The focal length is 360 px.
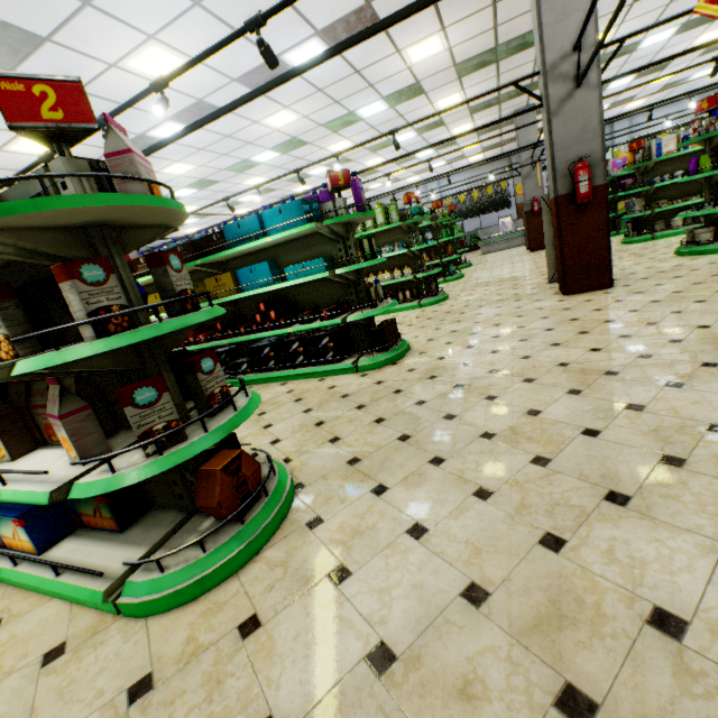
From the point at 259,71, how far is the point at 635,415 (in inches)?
308

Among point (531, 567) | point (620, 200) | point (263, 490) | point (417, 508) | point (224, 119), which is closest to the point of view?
point (531, 567)

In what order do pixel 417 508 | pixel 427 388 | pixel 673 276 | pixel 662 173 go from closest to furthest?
1. pixel 417 508
2. pixel 427 388
3. pixel 673 276
4. pixel 662 173

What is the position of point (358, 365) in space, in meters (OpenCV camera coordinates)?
(-0.01, 0.08, 4.70)

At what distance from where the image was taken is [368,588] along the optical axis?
5.31 ft

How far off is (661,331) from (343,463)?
11.2 feet

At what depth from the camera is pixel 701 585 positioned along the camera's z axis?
129 cm

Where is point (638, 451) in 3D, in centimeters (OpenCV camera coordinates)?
(158, 52, 203)

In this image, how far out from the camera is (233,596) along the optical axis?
176cm

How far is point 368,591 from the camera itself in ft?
5.26

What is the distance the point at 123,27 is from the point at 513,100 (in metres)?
11.4

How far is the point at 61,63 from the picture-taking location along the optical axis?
16.7 ft

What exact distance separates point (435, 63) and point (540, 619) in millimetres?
9991

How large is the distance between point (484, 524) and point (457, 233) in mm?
14062

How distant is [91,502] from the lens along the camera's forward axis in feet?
7.43

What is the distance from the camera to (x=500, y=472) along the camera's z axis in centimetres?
214

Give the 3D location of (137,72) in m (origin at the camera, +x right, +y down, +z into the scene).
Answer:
(-3.51, -4.53, 5.68)

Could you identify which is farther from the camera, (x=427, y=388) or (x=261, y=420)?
(x=261, y=420)

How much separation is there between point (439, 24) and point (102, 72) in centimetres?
570

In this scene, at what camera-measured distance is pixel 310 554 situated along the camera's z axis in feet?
6.23

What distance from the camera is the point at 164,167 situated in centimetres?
979

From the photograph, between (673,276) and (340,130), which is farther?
(340,130)

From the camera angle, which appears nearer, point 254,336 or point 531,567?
point 531,567
